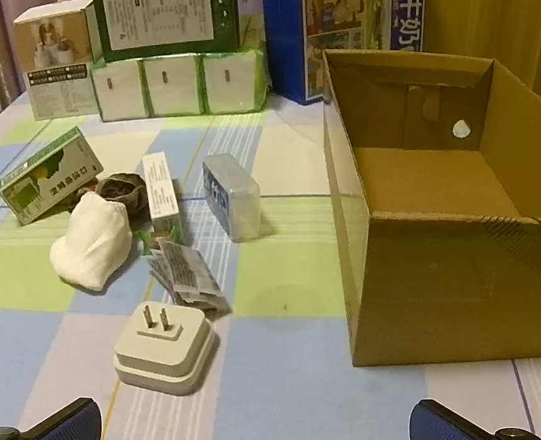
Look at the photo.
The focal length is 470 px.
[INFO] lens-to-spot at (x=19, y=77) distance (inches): 64.2
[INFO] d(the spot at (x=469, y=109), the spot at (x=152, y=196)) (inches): 15.7
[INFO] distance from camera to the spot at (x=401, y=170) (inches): 21.6
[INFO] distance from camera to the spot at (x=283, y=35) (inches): 26.2
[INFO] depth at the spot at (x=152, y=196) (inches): 17.8
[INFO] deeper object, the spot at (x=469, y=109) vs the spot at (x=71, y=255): spot at (x=469, y=109)
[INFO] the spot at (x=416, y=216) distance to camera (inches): 9.9
